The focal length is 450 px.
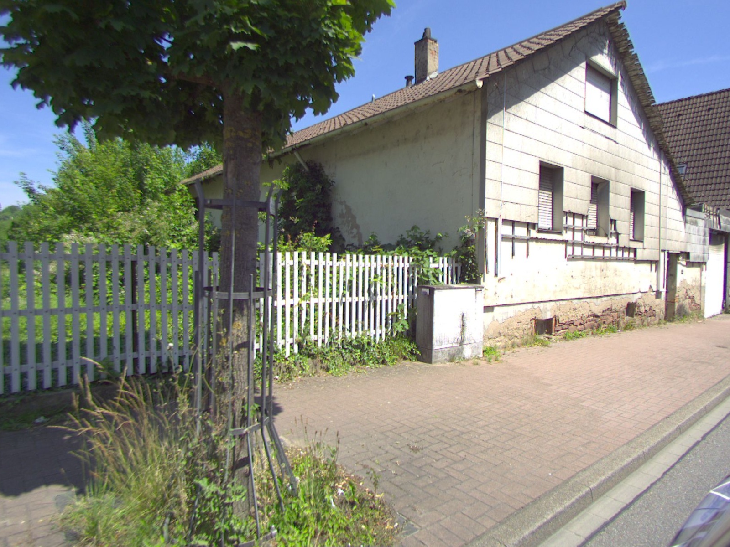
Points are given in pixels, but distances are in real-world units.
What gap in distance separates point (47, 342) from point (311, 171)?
7.24 meters

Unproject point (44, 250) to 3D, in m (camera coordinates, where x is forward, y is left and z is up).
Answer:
(3.77, 2.68, 0.19)

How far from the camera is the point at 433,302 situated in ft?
20.2

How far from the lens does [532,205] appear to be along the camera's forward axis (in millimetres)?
7937

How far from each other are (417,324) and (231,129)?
179 inches

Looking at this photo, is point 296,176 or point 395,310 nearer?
point 395,310

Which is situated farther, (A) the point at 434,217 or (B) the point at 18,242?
(A) the point at 434,217

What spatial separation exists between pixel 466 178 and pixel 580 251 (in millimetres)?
3505

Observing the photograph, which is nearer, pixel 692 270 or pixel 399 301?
pixel 399 301

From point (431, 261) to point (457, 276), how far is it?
83 cm

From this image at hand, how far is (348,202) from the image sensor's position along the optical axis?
9642mm

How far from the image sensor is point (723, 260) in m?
17.3

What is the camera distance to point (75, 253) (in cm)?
396

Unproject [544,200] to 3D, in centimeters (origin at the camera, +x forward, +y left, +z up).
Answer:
(854, -338, 133)

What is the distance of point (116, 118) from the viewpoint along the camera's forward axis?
2.36m

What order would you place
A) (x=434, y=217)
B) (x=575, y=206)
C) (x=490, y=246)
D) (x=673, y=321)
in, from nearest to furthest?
(x=490, y=246) < (x=434, y=217) < (x=575, y=206) < (x=673, y=321)

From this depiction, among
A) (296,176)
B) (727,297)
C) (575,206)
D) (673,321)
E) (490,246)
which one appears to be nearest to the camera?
(490,246)

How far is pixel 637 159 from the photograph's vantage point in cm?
1083

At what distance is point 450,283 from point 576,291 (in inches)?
139

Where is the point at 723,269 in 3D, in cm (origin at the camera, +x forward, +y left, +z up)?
(1730, -1358, 16)

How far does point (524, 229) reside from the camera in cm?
787

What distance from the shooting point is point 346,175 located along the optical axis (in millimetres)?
9688

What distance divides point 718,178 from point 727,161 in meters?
0.91
